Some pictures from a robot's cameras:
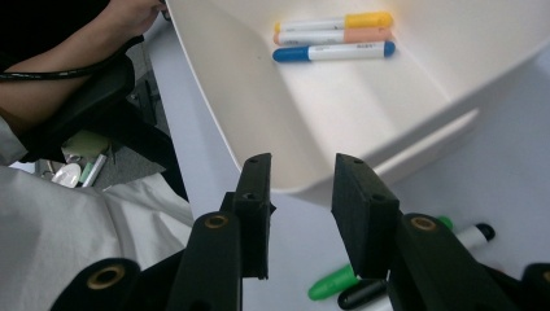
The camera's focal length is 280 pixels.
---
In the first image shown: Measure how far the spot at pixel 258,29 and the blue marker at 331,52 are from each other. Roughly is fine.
103 mm

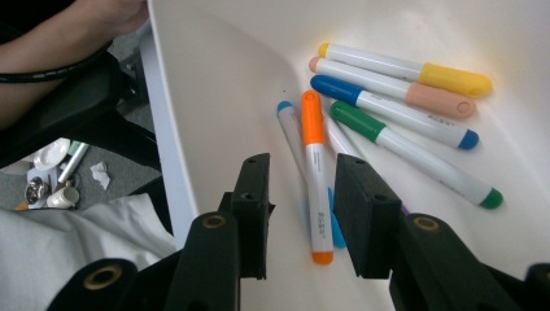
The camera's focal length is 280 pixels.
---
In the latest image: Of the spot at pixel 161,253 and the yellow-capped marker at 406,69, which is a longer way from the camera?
the spot at pixel 161,253

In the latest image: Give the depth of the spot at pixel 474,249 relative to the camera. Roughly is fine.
188 mm

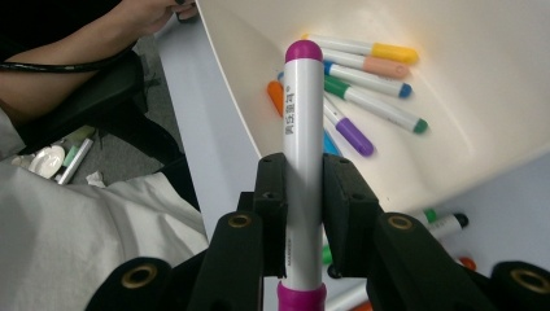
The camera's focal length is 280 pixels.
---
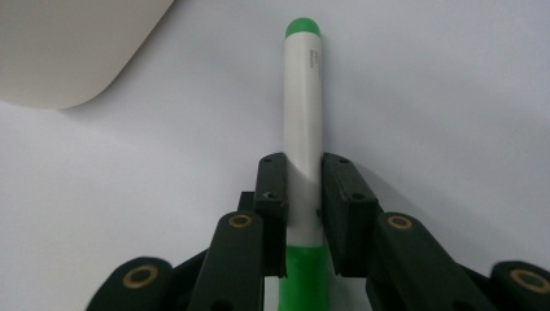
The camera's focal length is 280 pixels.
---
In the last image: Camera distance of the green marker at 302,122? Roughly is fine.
92 mm

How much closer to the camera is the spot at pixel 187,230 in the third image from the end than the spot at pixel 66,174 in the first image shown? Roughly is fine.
1227 mm

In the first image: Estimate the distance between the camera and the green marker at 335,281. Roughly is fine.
250 mm

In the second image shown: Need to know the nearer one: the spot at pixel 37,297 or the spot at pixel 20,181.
the spot at pixel 37,297

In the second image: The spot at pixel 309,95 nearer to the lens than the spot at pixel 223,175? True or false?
false

